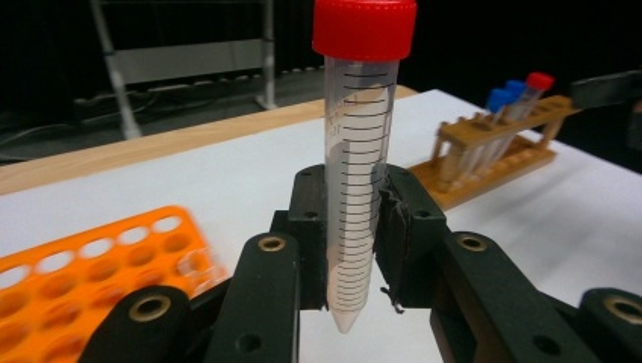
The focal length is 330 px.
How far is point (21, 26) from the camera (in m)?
1.199
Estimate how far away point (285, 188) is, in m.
0.361
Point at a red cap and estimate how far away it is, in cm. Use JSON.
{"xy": [364, 27], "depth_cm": 6.1}
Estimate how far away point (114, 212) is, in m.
0.308
